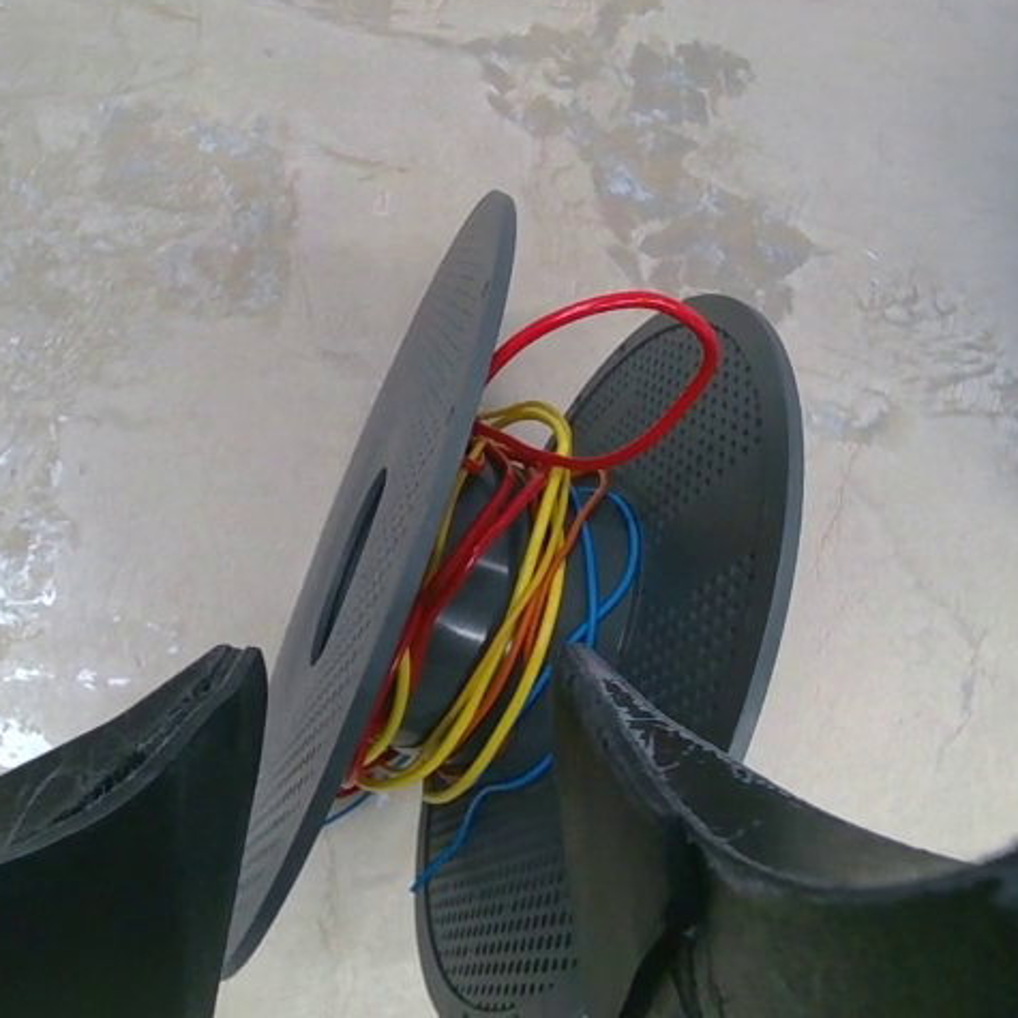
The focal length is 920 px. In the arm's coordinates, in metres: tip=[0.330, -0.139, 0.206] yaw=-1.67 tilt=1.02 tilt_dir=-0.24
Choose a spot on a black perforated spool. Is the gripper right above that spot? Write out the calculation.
Black perforated spool: at (714, 483)
Spot straight below the gripper: (300, 672)
Offset right in the image ~ 0.070 m
Offset up in the image ~ 0.039 m
Image right, in the arm's axes = (cos(yaw), sin(yaw)) = (cos(-1.67), sin(-1.67)) = (-0.099, -0.995)
Image up, in the arm's axes = (-sin(yaw), cos(yaw)) = (0.995, -0.099)
Move = offset right * image right + offset up * image up = 0.070 * (-0.099, -0.995) + 0.039 * (0.995, -0.099) = (0.032, -0.074) m
Goal = tip + move = (0.330, -0.139) + (0.032, -0.074) = (0.362, -0.213) m
Length of the move = sqrt(0.032**2 + (-0.074)**2) = 0.081 m
Lined up (within 0.02 m)? 0.081 >= 0.02, so no
